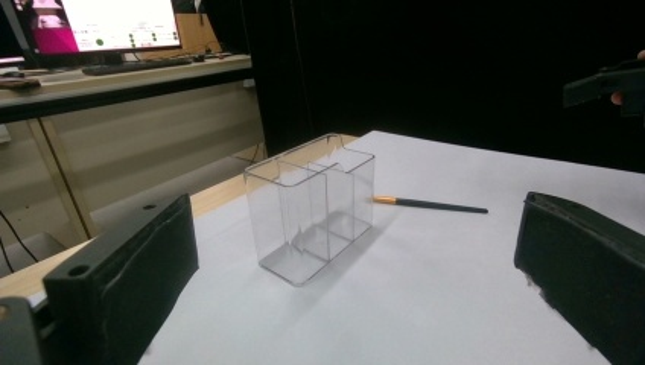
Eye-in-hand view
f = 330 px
Which is nearer in depth, the surface at column 370, row 96 or the surface at column 531, row 130?
[A] the surface at column 531, row 130
[B] the surface at column 370, row 96
[A] the surface at column 531, row 130
what depth is the surface at column 301, row 101 at
[A] 2426 millimetres
[B] 916 millimetres
[C] 1490 millimetres
[C] 1490 millimetres
How far would I have to move to get from the surface at column 301, row 101 to the surface at column 268, row 231 in a straight line?
[A] 800 millimetres
[B] 504 millimetres
[C] 2012 millimetres
[D] 1269 millimetres
[D] 1269 millimetres
I need to know: is the surface at column 114, row 126 over 2800 millimetres from the camera?
[A] No
[B] Yes
[A] No
